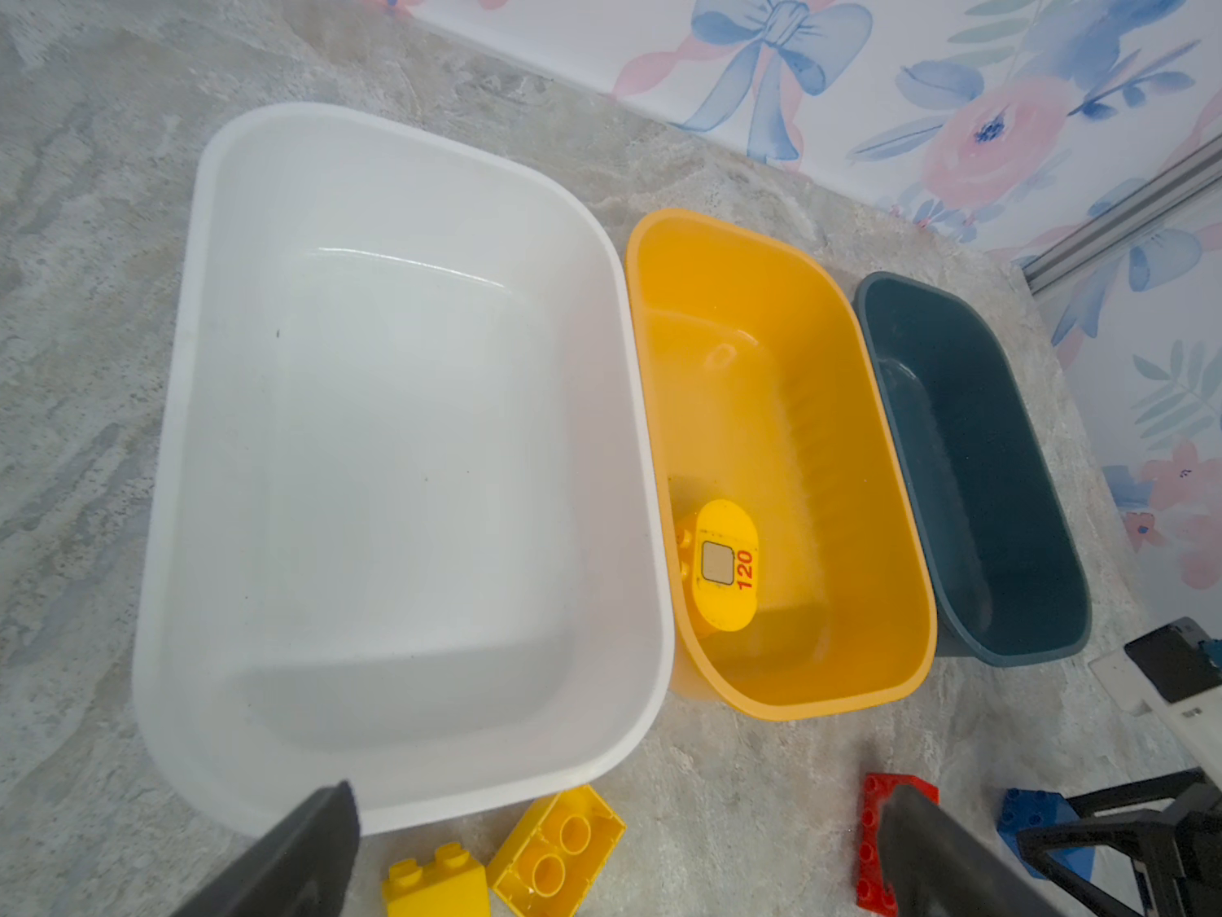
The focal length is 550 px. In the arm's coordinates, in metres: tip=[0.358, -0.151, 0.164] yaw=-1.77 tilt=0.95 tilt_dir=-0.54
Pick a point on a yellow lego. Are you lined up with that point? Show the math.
Yellow lego: at (436, 897)
Where the gripper would land if lowered vertically: (488, 790)
Error right in the image ≈ -0.006 m
Error up in the image ≈ -0.032 m
Image right, in the arm's axes = (cos(yaw), sin(yaw)) = (cos(-1.77), sin(-1.77)) = (-0.198, -0.980)
Image up, in the arm's axes = (-sin(yaw), cos(yaw)) = (0.980, -0.198)
Move = error right · image right + error up · image up = -0.006 · (-0.198, -0.980) + (-0.032) · (0.980, -0.198) = (-0.030, 0.012) m
Target = tip + move = (0.358, -0.151) + (-0.030, 0.012) = (0.328, -0.139) m
Length of the move = √((-0.030)² + 0.012²) = 0.032 m
Lined up (within 0.02 m)? 0.032 ≥ 0.02, so no
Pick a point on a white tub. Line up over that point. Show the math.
White tub: at (404, 625)
Where the gripper would land if lowered vertically: (488, 790)
Error right in the image ≈ -0.025 m
Error up in the image ≈ 0.055 m
Image right, in the arm's axes = (cos(yaw), sin(yaw)) = (cos(-1.77), sin(-1.77)) = (-0.198, -0.980)
Image up, in the arm's axes = (-sin(yaw), cos(yaw)) = (0.980, -0.198)
Move = error right · image right + error up · image up = -0.025 · (-0.198, -0.980) + 0.055 · (0.980, -0.198) = (0.059, 0.014) m
Target = tip + move = (0.358, -0.151) + (0.059, 0.014) = (0.417, -0.137) m
Length of the move = √(0.059² + 0.014²) = 0.061 m
Lined up to begin with (within 0.02 m)? 0.061 ≥ 0.02, so no
